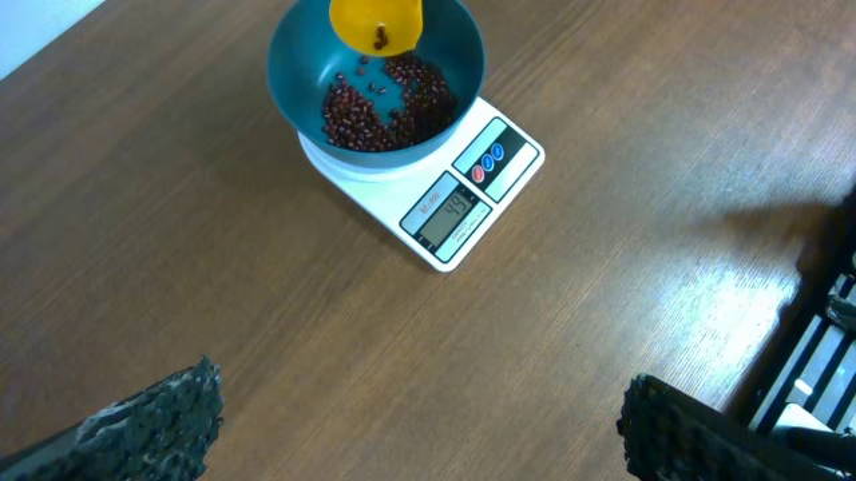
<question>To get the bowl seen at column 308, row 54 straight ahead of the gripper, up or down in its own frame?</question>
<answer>up</answer>
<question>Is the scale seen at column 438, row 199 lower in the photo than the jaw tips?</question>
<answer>no</answer>
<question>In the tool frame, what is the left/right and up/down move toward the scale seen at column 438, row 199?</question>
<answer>right: 0.8 cm and down: 6.6 cm</answer>
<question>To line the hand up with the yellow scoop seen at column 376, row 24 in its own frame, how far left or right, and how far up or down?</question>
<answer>left: 3.7 cm and up: 7.6 cm</answer>
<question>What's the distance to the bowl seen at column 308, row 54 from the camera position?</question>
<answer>37.5 cm</answer>
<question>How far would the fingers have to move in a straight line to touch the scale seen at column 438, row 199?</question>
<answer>30.4 cm</answer>
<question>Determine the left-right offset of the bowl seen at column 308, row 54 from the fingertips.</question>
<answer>left: 10.5 cm</answer>
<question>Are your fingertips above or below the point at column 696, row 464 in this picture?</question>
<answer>above</answer>
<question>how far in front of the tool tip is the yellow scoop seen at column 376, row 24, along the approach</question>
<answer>27.4 cm</answer>
